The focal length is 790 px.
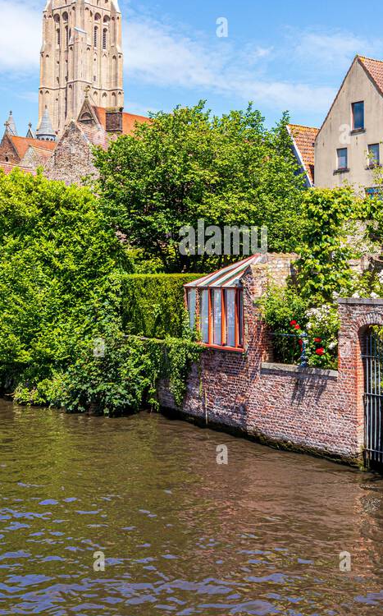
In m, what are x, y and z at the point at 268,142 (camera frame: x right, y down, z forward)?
(3.44, -7.37, 34.99)

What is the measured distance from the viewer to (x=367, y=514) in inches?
540

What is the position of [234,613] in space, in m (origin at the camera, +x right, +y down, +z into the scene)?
(0.54, 3.79, 9.99)

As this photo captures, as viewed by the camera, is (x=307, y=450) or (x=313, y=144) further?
(x=313, y=144)

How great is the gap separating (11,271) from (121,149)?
6875 mm

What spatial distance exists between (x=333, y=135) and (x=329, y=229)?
68.5 ft

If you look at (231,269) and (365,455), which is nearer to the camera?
(365,455)

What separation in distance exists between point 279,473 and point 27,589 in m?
7.22

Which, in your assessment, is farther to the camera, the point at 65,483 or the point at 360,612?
the point at 65,483

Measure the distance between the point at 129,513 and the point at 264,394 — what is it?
21.5 ft

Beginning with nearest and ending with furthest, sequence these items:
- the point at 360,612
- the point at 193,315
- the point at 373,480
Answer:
the point at 360,612
the point at 373,480
the point at 193,315

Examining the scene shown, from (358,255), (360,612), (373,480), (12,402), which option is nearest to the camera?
(360,612)

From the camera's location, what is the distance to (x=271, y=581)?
1098 centimetres

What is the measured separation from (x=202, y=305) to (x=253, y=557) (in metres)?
11.4

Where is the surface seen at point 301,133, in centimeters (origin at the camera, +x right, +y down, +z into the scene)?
(634, -1006, 4524)

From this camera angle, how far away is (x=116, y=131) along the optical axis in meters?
46.5

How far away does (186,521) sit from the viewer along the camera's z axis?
44.8 ft

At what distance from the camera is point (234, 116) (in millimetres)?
31888

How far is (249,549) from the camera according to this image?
12.2 metres

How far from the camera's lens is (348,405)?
17.2 metres

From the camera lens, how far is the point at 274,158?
3219 cm

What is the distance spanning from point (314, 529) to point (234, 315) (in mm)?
8791

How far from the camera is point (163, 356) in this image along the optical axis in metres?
24.0
